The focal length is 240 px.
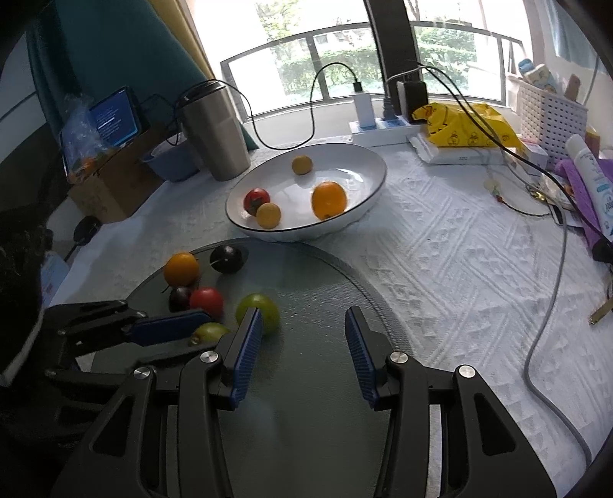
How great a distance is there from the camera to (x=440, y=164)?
24.3 centimetres

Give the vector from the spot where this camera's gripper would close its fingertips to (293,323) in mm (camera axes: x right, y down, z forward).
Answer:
(-8, 14, 28)

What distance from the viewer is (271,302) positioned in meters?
0.152

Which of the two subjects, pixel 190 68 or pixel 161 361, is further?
pixel 190 68

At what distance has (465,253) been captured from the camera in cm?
15.3

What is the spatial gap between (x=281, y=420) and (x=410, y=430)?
0.093 m

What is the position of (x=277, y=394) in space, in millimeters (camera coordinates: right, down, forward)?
(-15, 87, 123)

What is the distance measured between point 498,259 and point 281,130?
6.424 ft

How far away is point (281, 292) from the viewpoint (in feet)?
0.586

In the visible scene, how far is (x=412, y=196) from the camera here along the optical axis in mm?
217

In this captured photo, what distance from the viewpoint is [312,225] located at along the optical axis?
0.180m

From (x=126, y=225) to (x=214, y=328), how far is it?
40.4 cm

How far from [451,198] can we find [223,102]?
1.087ft

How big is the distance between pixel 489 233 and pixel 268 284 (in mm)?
196

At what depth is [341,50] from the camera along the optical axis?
1.268 m

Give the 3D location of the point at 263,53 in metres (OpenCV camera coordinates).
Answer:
(-0.315, -1.547, 1.356)

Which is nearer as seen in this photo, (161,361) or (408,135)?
(161,361)

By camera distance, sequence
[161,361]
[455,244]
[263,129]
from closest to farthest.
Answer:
[161,361], [455,244], [263,129]

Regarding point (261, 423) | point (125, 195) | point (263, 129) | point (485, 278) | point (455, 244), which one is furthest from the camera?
point (263, 129)

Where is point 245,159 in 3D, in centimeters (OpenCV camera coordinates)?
(-9.7, -15.5, 37.2)

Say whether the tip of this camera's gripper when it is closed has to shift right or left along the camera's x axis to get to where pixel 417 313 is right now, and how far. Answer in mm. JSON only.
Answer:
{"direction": "right", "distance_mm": 73}

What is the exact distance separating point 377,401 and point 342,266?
0.123m

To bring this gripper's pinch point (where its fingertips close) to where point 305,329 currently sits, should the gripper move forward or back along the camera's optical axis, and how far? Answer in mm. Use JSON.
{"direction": "forward", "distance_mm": 22}

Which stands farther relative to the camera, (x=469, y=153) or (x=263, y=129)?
(x=263, y=129)

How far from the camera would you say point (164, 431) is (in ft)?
0.166

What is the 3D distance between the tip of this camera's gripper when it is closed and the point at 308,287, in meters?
0.047

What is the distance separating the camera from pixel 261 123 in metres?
1.777
